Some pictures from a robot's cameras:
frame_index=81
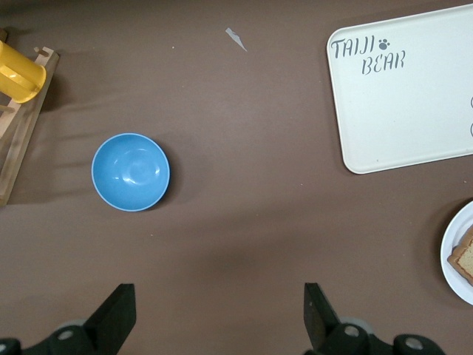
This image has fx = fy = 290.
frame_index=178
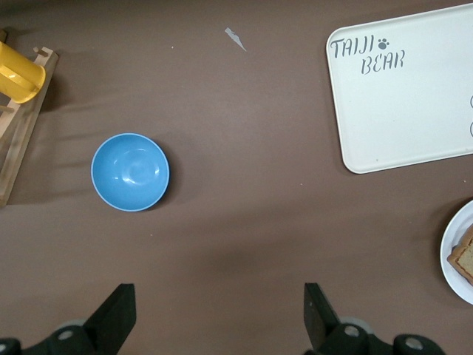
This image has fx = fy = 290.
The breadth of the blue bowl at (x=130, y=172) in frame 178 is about 13.1 centimeters.
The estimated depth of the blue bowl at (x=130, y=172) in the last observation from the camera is 52.4 centimeters.
